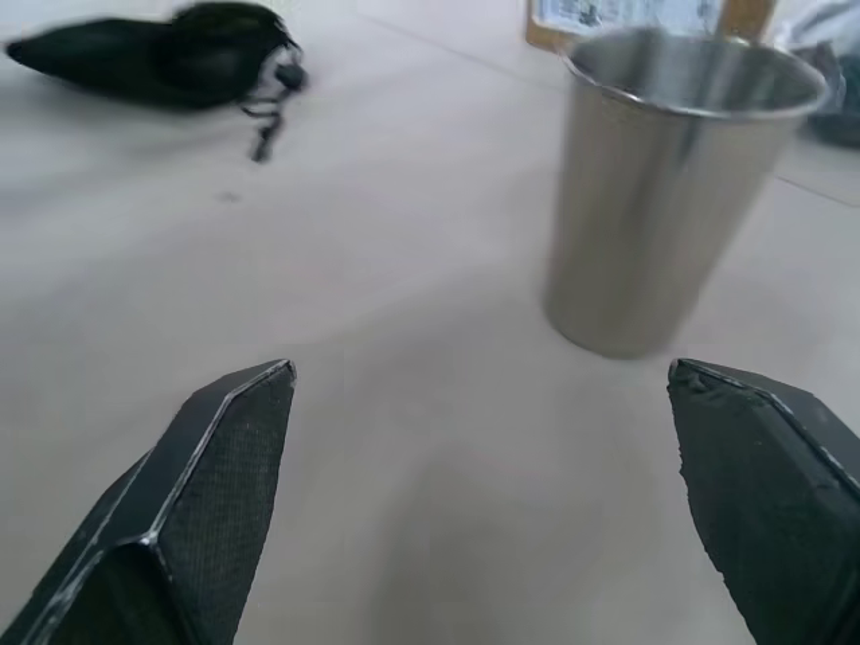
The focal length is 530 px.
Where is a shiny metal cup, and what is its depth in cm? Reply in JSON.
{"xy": [681, 121], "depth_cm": 11.8}
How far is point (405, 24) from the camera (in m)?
0.409
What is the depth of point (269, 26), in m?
0.303
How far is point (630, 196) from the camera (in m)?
0.135
